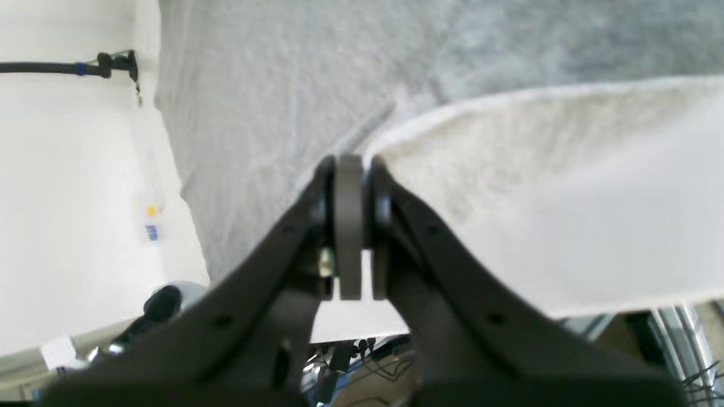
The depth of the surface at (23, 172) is 90.2cm.
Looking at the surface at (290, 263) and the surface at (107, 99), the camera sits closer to the surface at (290, 263).
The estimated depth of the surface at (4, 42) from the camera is 82.4cm.
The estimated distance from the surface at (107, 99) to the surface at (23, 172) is 29.0cm.
